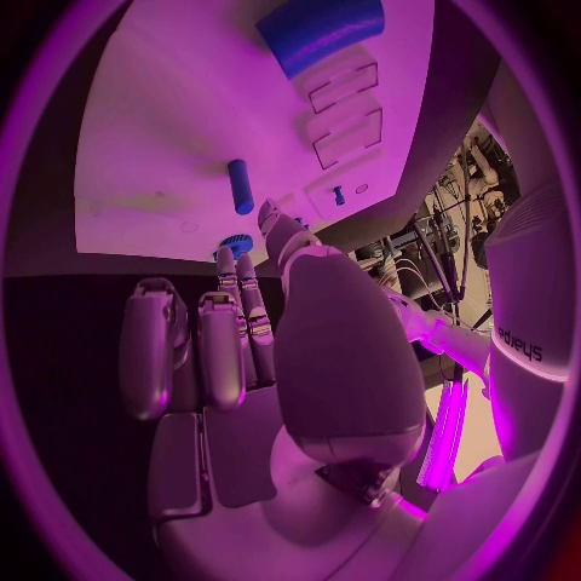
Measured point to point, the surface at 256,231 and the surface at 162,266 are 18.7 cm apart.
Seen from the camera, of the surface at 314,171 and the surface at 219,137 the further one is the surface at 314,171.
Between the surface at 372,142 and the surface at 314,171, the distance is 7.4 cm.
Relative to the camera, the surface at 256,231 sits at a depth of 27.2 cm.
